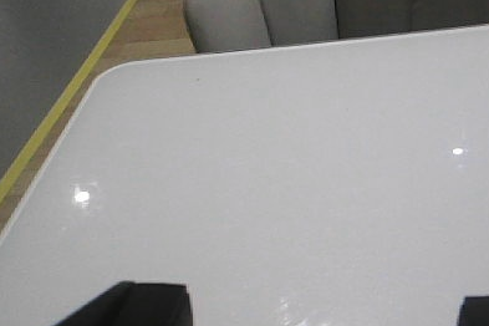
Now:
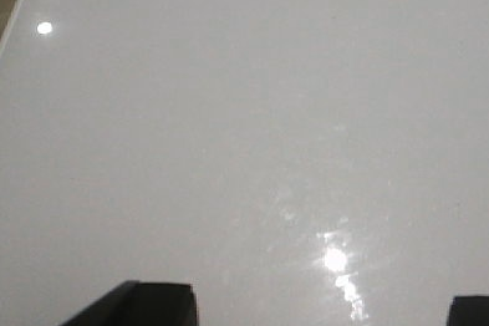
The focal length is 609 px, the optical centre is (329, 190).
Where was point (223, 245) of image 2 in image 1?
[242, 284]
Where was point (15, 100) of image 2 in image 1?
[67, 179]
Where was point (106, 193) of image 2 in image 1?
[139, 247]
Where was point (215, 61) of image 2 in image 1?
[243, 145]
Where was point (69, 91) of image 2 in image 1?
[114, 171]
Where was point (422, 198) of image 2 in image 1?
[426, 241]
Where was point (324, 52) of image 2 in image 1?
[337, 135]
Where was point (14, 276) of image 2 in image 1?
[50, 315]
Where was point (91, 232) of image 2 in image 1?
[123, 277]
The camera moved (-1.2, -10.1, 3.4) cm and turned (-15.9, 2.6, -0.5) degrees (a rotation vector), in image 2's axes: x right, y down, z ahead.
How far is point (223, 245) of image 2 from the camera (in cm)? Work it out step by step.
Match in image 1: (242, 284)
Lens distortion: small
Without the rotation = (242, 284) rotated by (15.9, -2.6, 0.5) degrees = (214, 113)
Shift in y = 113 - 245 = -132 px
Pixels from centre = 113 - 190 = -77 px
Depth = (focal length × move down - pixels from centre × move ahead) / shift = (609 × (-10.1) - (-77) × 3.4) / (-132) = (-6150.9 - (-261.8)) / (-132) = -5889.1 / (-132) = 44.6 cm
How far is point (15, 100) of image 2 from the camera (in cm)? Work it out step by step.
Match in image 1: (67, 179)
Lens distortion: small
Without the rotation = (67, 179) rotated by (15.9, -2.6, 0.5) degrees = (21, 0)
Shift in y = 0 - 100 = -100 px
Pixels from centre = 0 - 190 = -190 px
Depth = (focal length × move down - pixels from centre × move ahead) / shift = (609 × (-10.1) - (-190) × 3.4) / (-100) = (-6150.9 - (-646)) / (-100) = -5504.9 / (-100) = 55.0 cm
